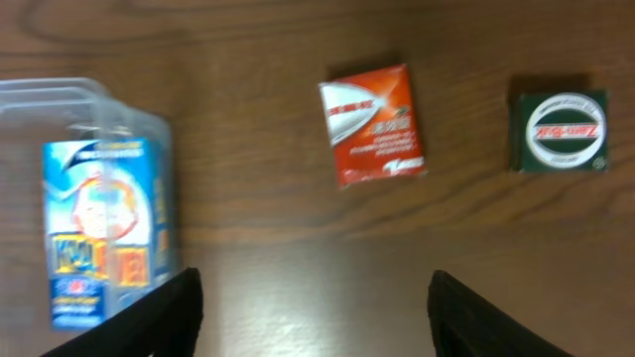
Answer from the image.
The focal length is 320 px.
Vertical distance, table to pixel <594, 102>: 26 mm
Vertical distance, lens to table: 290 mm
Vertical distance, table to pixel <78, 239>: 33 mm
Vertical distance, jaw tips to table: 197 mm
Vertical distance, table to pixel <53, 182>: 32 mm
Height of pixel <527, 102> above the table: 24 mm
